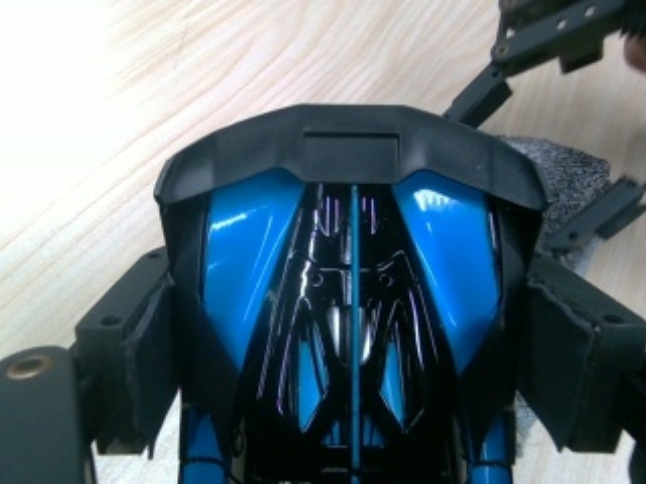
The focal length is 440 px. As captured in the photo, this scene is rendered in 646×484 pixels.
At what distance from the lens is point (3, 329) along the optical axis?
156 mm

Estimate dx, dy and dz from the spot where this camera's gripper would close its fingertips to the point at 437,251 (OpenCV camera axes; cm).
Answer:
(1.6, -0.6, -4.0)

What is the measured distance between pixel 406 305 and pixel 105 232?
154mm

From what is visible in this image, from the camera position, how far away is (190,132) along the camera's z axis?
0.730 feet

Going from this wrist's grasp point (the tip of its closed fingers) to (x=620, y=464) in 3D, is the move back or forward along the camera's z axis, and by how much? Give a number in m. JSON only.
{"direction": "forward", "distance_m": 0.051}

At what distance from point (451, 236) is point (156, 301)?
0.050 metres

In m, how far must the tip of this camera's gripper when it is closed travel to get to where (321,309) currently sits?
0.040

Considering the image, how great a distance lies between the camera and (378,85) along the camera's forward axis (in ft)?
0.864

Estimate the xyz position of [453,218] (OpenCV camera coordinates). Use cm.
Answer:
(2.2, -0.4, 7.4)

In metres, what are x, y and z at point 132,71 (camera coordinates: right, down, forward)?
(-0.108, -0.096, 0.241)

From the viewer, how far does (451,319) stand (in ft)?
0.246

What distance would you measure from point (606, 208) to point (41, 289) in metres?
0.222

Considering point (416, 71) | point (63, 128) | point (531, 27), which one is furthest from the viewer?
point (416, 71)

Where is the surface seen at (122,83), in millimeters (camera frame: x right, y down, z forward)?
(-111, -88, 235)

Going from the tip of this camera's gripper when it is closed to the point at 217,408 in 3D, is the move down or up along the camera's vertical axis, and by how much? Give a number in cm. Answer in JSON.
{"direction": "down", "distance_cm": 2.1}

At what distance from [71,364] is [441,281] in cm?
5.9

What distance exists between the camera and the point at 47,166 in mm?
198

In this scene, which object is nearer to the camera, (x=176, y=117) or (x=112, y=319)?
(x=112, y=319)

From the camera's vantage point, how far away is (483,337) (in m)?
0.075

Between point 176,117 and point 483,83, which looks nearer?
point 483,83

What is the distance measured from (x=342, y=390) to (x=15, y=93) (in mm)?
243

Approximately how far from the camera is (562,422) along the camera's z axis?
6.9cm

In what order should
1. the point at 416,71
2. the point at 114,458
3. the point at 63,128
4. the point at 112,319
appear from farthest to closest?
the point at 416,71, the point at 63,128, the point at 114,458, the point at 112,319

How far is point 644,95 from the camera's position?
0.296 meters

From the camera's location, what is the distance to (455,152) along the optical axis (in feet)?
0.240

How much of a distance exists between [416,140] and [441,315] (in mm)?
29

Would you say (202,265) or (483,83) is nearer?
(202,265)
